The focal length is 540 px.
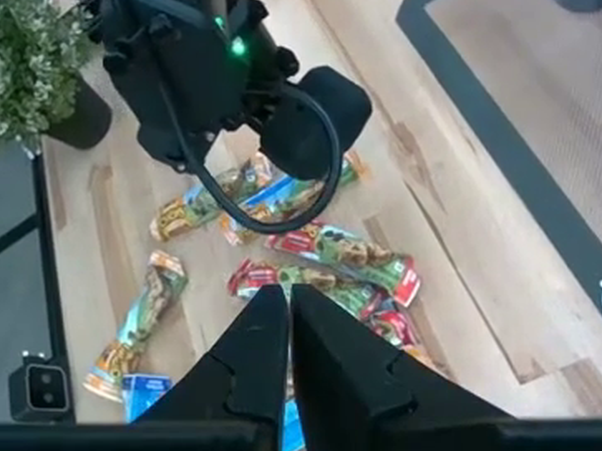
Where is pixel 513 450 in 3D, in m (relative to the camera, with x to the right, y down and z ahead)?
(0.014, 0.015, 0.038)

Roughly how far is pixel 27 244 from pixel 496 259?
1.87m

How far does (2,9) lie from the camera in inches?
18.10

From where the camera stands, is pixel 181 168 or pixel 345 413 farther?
pixel 181 168

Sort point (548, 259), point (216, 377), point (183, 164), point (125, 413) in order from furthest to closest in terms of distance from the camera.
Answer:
point (125, 413) > point (548, 259) > point (183, 164) > point (216, 377)

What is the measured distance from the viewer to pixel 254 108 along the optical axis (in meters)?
0.34

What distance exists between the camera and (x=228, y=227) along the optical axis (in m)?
0.49

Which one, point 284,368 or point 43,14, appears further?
point 43,14

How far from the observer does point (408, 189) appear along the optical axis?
433 millimetres

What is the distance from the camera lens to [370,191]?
0.45m

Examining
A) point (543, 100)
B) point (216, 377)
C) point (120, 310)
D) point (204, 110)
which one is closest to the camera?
point (216, 377)

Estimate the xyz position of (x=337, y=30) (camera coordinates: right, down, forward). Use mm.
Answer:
(34, -186, 519)

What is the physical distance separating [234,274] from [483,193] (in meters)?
0.20

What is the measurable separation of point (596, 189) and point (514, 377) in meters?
0.14

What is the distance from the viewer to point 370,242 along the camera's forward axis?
430 millimetres

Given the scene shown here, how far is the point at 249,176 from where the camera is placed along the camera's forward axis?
0.48 meters

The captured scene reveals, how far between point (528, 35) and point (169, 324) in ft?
1.25

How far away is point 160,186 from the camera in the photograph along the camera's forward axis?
54.5 centimetres

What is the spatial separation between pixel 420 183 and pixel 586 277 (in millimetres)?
130

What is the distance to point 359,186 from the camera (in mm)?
451

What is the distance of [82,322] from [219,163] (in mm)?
211

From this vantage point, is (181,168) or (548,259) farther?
(548,259)

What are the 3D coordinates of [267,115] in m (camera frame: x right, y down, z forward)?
(-0.022, -0.070, 0.341)
